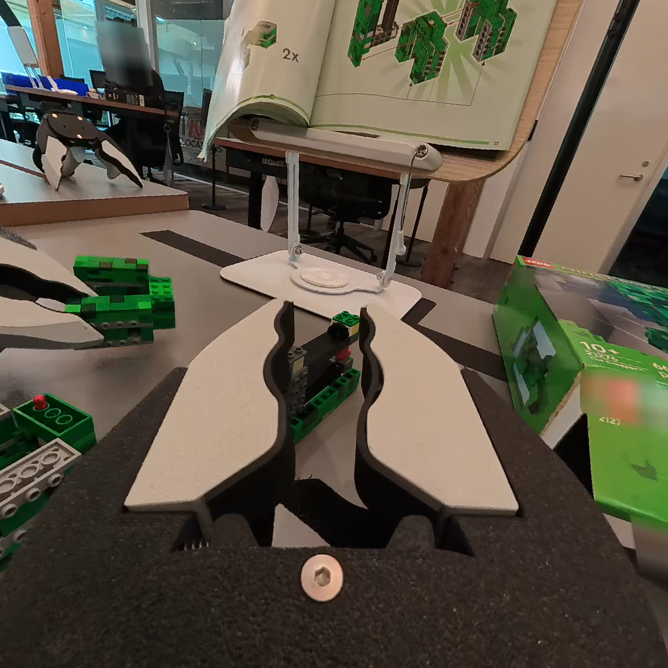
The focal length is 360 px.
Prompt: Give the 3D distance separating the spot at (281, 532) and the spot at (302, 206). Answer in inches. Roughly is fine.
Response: 184

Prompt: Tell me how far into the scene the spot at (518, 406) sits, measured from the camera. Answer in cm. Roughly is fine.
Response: 27

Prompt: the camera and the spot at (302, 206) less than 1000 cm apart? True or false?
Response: True

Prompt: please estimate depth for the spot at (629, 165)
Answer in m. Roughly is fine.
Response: 2.82

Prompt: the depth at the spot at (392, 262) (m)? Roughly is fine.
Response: 0.43

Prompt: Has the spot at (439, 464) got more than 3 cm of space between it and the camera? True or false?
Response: True

